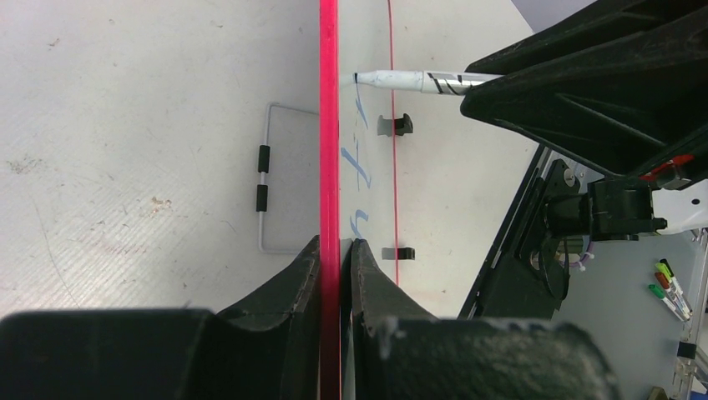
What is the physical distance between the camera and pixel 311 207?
0.38 m

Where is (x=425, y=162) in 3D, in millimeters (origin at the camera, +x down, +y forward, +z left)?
(-54, 460, -93)

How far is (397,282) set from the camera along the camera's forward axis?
0.42 metres

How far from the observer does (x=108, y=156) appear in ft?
0.98

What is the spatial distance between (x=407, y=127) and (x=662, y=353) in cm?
71.7

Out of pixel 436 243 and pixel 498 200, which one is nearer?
pixel 436 243

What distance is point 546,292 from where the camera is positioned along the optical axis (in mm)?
538

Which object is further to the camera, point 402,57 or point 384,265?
point 402,57

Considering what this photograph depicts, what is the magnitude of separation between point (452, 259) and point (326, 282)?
14.94 inches

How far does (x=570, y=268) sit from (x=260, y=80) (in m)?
0.54

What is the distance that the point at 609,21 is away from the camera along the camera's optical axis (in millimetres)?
137

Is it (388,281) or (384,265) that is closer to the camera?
(388,281)

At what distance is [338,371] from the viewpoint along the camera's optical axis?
0.10 metres

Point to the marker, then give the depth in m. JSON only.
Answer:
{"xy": [417, 82], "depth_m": 0.162}

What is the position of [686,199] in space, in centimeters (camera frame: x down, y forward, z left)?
(-0.6, 40.0, -37.6)

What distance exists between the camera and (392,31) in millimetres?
458

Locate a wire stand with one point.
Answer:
(264,158)

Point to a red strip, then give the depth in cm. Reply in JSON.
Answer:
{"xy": [329, 125], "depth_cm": 11.8}

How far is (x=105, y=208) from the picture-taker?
29.4cm

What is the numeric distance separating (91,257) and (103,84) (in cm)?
14.5
